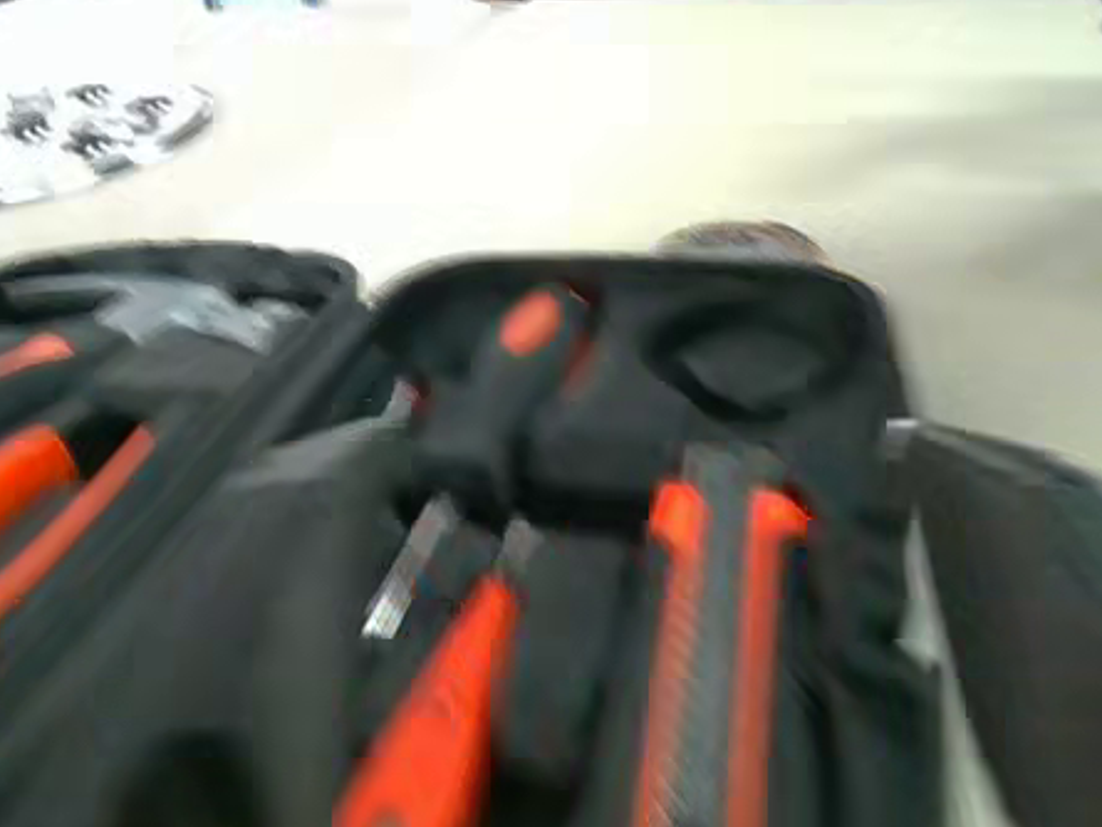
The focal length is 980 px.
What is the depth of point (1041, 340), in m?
0.270
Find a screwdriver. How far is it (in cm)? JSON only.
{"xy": [528, 352], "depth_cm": 24.5}
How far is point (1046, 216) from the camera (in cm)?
33.3
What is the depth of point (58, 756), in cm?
7.0
